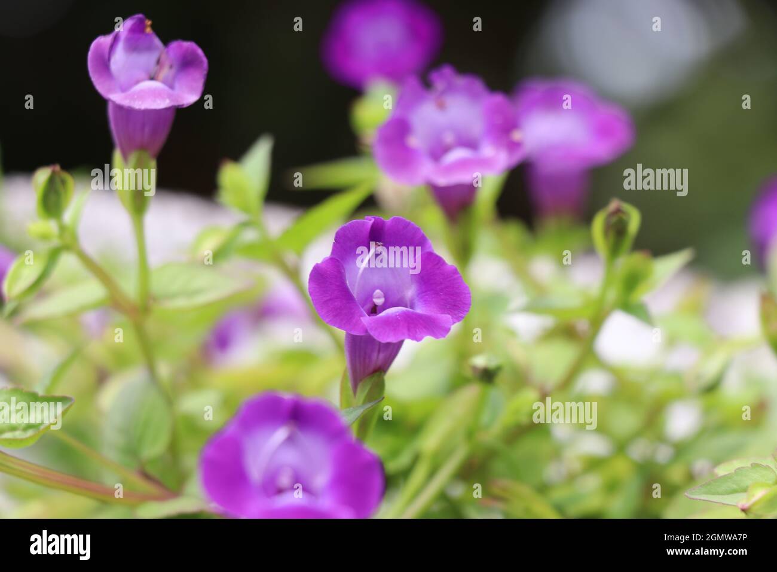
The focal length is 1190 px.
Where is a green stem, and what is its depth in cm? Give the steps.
Location: (121, 306)
Opposite edges: (75, 242), (158, 382)
Span in pixels = sqrt((158 - 75)**2 + (382 - 242)**2) = 163 px
Actual span ~ 2.8 cm
Distance = focal length * actual span / span in pixels = 1190 * 2.8 / 163 = 20.4 cm
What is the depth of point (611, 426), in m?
0.234
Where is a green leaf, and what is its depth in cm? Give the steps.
Location: (192, 286)
Opposite edges: (152, 286), (250, 285)
Span in pixels = sqrt((250 - 152)**2 + (286 - 285)**2) = 98 px
Actual span ~ 1.7 cm
Distance = focal length * actual span / span in pixels = 1190 * 1.7 / 98 = 20.6 cm
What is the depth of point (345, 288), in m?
0.163
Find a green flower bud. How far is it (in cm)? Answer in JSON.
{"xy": [615, 230], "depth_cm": 19.6}
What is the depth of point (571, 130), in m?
0.249
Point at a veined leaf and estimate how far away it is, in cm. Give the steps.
Location: (321, 218)
Opposite edges: (280, 248), (372, 184)
Span in pixels = sqrt((372 - 280)**2 + (248 - 184)**2) = 112 px
Actual span ~ 2.0 cm
Distance = focal length * actual span / span in pixels = 1190 * 2.0 / 112 = 21.2 cm
